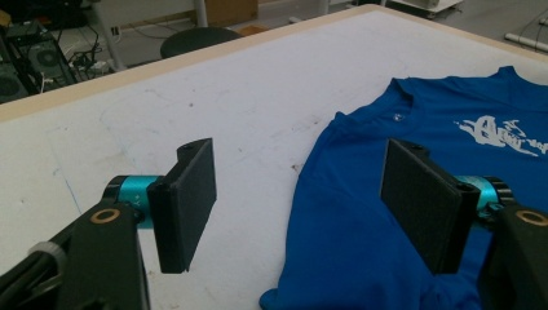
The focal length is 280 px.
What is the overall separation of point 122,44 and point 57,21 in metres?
0.489

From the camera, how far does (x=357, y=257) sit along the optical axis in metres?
0.199

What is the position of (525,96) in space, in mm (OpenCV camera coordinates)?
(336, -78, 372)

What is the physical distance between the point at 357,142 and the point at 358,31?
333mm

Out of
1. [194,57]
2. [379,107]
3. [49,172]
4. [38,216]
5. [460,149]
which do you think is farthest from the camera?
[194,57]

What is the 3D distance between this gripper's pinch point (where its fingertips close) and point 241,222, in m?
0.128

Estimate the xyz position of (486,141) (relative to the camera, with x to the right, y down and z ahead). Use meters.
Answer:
(0.231, -0.015, 0.303)

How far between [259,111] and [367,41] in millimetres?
287

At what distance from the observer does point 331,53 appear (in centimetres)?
45.4

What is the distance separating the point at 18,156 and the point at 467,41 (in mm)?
684

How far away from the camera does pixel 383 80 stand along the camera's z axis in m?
0.395

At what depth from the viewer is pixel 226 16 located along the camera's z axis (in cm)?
225.1

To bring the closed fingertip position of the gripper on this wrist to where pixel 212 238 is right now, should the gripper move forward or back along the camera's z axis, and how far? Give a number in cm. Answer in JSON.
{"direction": "forward", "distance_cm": 10.1}

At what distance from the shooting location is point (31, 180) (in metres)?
0.247

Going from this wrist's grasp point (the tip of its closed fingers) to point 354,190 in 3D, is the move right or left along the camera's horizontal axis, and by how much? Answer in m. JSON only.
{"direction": "right", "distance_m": 0.060}

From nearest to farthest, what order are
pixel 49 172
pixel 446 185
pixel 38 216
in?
pixel 446 185
pixel 38 216
pixel 49 172

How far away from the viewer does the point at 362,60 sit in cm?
44.0

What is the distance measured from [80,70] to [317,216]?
1.953 m

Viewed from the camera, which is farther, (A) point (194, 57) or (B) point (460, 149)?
(A) point (194, 57)

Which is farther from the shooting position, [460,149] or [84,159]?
[460,149]

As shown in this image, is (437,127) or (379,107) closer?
(437,127)

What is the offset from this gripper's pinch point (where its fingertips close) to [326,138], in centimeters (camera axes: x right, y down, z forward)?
(4.3, -1.8, 17.6)

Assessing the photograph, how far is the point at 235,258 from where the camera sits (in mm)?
201

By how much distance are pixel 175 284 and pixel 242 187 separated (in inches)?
3.64

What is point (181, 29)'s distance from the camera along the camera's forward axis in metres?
2.142

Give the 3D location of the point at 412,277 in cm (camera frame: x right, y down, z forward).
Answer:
(9.4, 8.3, 19.0)

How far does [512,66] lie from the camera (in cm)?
41.6
